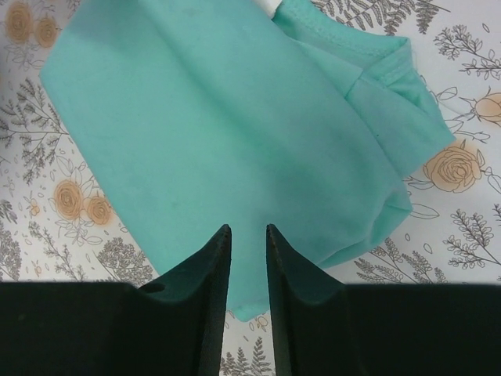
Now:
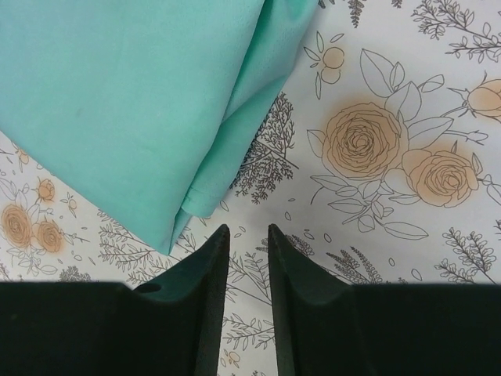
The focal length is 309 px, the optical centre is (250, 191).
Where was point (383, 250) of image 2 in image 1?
[400, 227]
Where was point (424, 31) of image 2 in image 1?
[443, 53]
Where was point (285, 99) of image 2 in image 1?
hidden
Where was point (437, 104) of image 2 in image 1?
[450, 110]
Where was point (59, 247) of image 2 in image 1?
[107, 220]
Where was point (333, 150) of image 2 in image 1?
hidden
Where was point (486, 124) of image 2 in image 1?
[488, 127]
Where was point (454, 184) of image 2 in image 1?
[461, 174]
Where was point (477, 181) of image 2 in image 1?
[480, 172]
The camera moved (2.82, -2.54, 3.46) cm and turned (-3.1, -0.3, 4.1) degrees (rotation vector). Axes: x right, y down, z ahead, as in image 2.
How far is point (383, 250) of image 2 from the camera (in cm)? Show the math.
Match in image 1: (400, 227)
Lens distortion: small
Corrected for the turn = (400, 227) rotated by (3.1, 0.3, -4.1) degrees = (403, 199)
Disparity in y = 199 − 250 = -51 px
Pixels from centre = 199 − 191 = 8 px
Depth = (focal length × move down − pixels from centre × move ahead) / disparity = (309 × (-2.54) − 8 × 3.46) / (-51) = (-784.86 − 27.68) / (-51) = -812.54 / (-51) = 15.9 cm
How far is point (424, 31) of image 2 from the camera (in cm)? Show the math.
Match in image 1: (443, 53)
Lens distortion: small
Corrected for the turn = (443, 53) rotated by (3.1, 0.3, -4.1) degrees = (439, 18)
Disparity in x = 439 − 424 = 15 px
Pixels from centre = 439 − 250 = 189 px
Depth = (focal length × move right − pixels from centre × move ahead) / disparity = (309 × 2.82 − 189 × 3.46) / 15 = (871.38 − 653.94) / 15 = 217.44 / 15 = 14.5 cm
